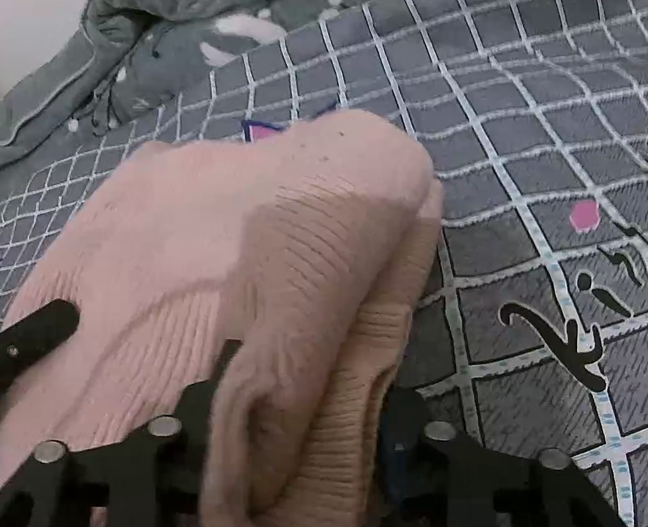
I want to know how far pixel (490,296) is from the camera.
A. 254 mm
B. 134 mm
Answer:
B. 134 mm
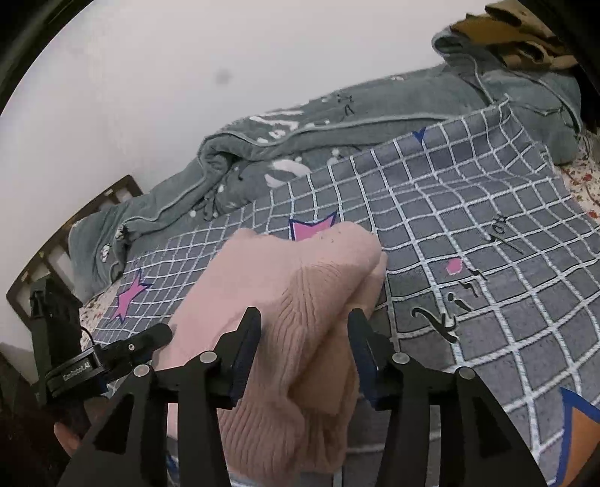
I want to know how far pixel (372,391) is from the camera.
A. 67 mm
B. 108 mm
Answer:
A. 67 mm
